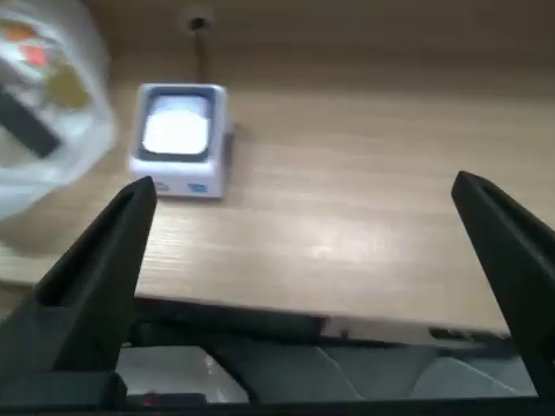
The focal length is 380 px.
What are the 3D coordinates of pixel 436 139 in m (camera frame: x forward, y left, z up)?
(0.458, -0.191, 0.083)

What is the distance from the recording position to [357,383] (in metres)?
0.996

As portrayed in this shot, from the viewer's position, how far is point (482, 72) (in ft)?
1.639

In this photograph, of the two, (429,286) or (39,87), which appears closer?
(429,286)

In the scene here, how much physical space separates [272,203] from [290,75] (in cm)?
18.8

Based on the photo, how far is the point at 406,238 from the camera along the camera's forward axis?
40.8cm

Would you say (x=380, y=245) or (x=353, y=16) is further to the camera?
(x=353, y=16)

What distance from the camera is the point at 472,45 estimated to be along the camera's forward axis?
51.9cm

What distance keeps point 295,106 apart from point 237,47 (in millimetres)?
130

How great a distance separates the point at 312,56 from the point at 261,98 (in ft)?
0.326

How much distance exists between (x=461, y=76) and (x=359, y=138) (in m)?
0.171

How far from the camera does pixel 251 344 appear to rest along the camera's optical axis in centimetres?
103.9

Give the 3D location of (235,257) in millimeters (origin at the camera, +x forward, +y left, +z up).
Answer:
(404, 45, -52)

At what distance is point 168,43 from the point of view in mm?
530

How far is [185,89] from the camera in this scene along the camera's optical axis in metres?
0.405

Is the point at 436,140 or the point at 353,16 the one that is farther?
the point at 353,16

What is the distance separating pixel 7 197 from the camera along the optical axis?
1.223ft
